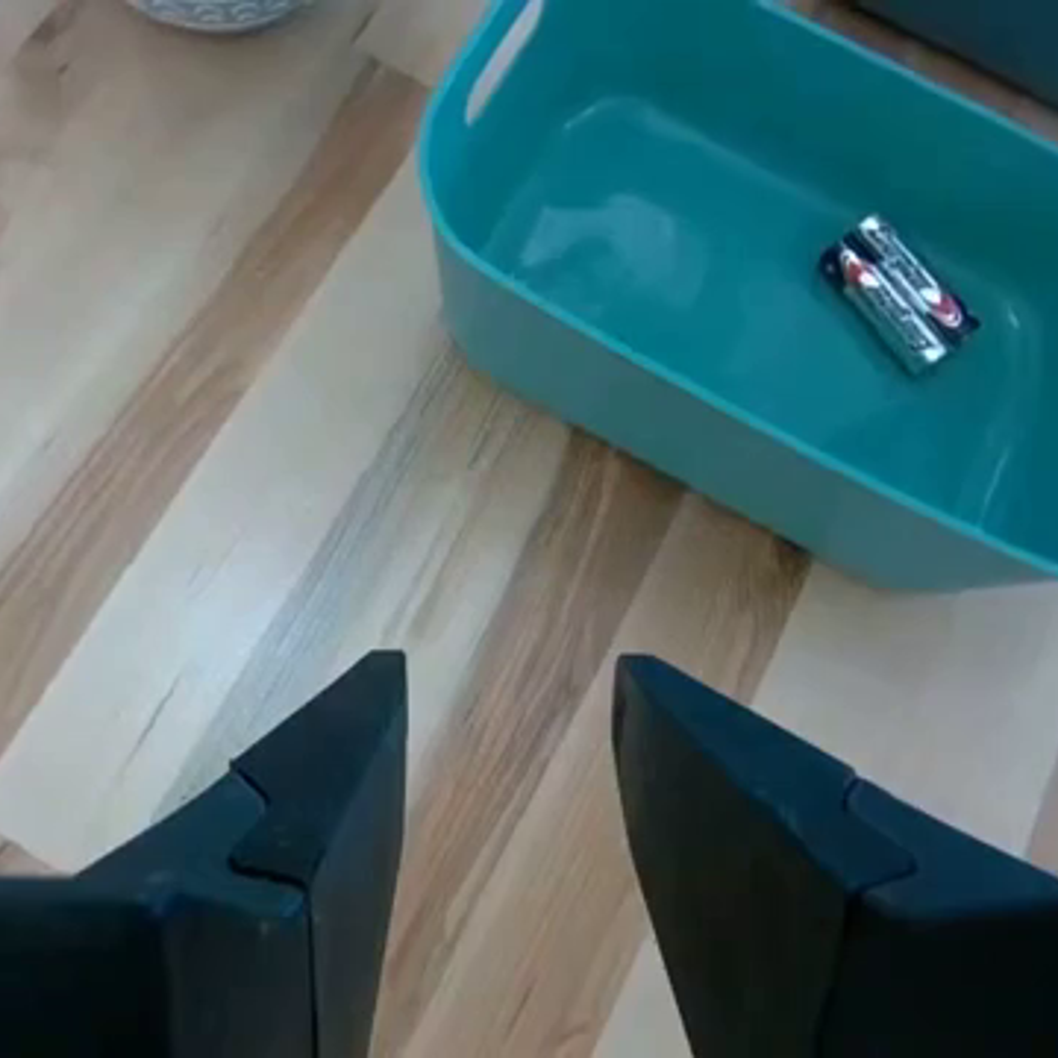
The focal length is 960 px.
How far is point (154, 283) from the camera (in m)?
0.293
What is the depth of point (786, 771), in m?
0.075
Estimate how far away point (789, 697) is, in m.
0.269
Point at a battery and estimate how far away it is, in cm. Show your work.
Position in the image: (853, 277)
Edges: (835, 248), (933, 364)
Size in the image = sqrt((933 - 835)**2 + (364 - 248)**2) = 152 px
Real size ~ 4.7 cm
Distance from the camera = focal length * real size / size in the image = 960 * 4.7 / 152 = 29.7 cm
